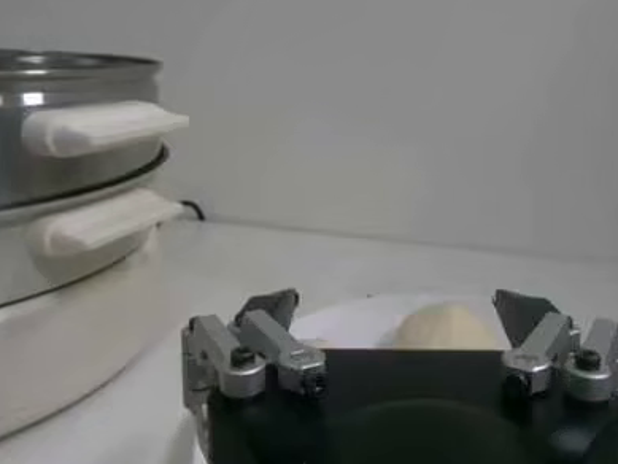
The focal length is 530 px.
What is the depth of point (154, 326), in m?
0.413
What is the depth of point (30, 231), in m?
0.289
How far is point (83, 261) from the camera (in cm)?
32.6
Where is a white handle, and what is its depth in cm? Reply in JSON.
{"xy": [78, 131], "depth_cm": 27.2}
